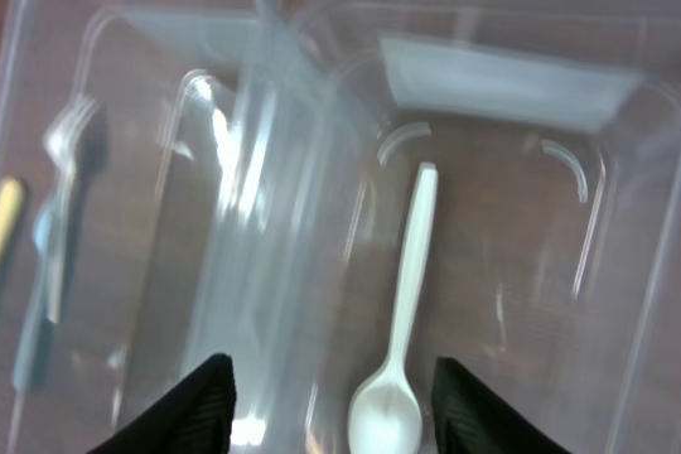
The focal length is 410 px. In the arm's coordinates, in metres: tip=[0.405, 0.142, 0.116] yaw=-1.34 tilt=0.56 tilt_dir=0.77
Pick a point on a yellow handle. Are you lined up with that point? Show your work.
Yellow handle: at (10, 194)
Spot straight below the gripper: (405, 305)
Gap right in the image ≈ -0.304 m
Gap up in the image ≈ 0.066 m
Image right, in the arm's axes = (cos(yaw), sin(yaw)) = (cos(-1.34), sin(-1.34)) = (0.229, -0.973)
Image up, in the arm's axes = (-sin(yaw), cos(yaw)) = (0.973, 0.229)
Move = gap right * image right + gap up * image up = -0.304 * (0.229, -0.973) + 0.066 * (0.973, 0.229) = (-0.005, 0.311) m
Target = tip + move = (0.405, 0.142) + (-0.005, 0.311) = (0.400, 0.453) m
Length of the move = sqrt((-0.005)^2 + 0.311^2) = 0.311 m
Lined up (within 0.02 m)? 0.311 >= 0.02, so no
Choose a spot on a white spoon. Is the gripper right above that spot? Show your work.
White spoon: at (385, 411)
Spot straight below the gripper: (405, 305)
Gap right in the image ≈ -0.010 m
Gap up in the image ≈ -0.055 m
Image right, in the arm's axes = (cos(yaw), sin(yaw)) = (cos(-1.34), sin(-1.34)) = (0.229, -0.973)
Image up, in the arm's axes = (-sin(yaw), cos(yaw)) = (0.973, 0.229)
Move = gap right * image right + gap up * image up = -0.010 * (0.229, -0.973) + (-0.055) * (0.973, 0.229) = (-0.056, -0.003) m
Target = tip + move = (0.405, 0.142) + (-0.056, -0.003) = (0.349, 0.139) m
Length of the move = sqrt((-0.056)^2 + (-0.003)^2) = 0.056 m
Lined up (within 0.02 m)? 0.056 >= 0.02, so no
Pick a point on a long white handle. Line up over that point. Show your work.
Long white handle: at (421, 206)
Spot straight below the gripper: (405, 305)
Gap right in the image ≈ 0.008 m
Gap up in the image ≈ 0.051 m
Image right, in the arm's axes = (cos(yaw), sin(yaw)) = (cos(-1.34), sin(-1.34)) = (0.229, -0.973)
Image up, in the arm's axes = (-sin(yaw), cos(yaw)) = (0.973, 0.229)
Move = gap right * image right + gap up * image up = 0.008 * (0.229, -0.973) + 0.051 * (0.973, 0.229) = (0.051, 0.004) m
Target = tip + move = (0.405, 0.142) + (0.051, 0.004) = (0.456, 0.146) m
Length of the move = sqrt(0.051^2 + 0.004^2) = 0.051 m
Already lined up (within 0.02 m)? 0.051 >= 0.02, so no
